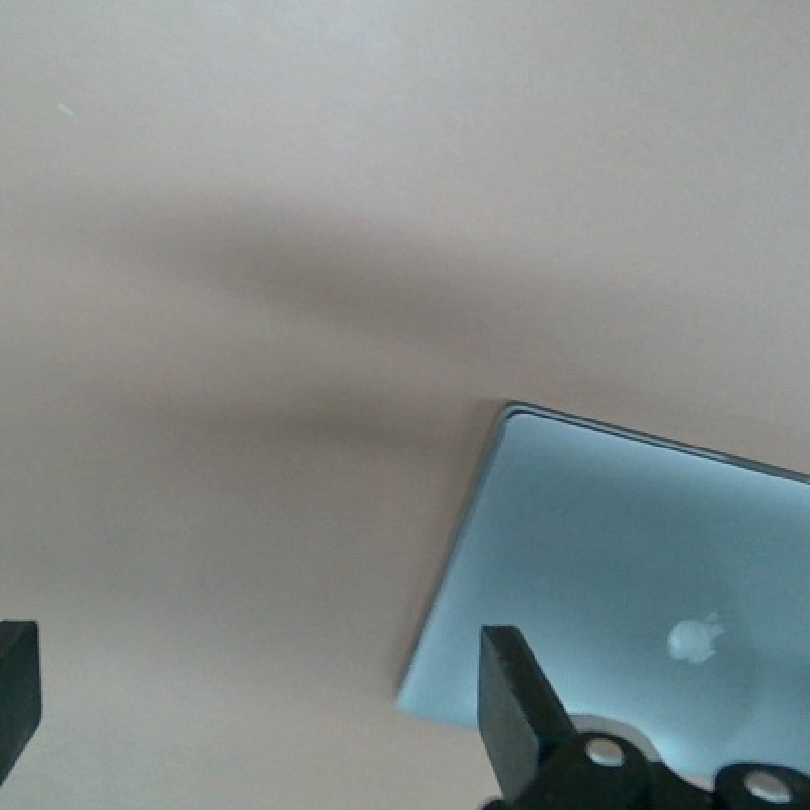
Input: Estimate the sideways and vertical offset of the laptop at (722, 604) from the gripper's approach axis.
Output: 25.1 cm right; 10.6 cm down
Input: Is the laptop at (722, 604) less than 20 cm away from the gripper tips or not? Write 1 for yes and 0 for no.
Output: 0
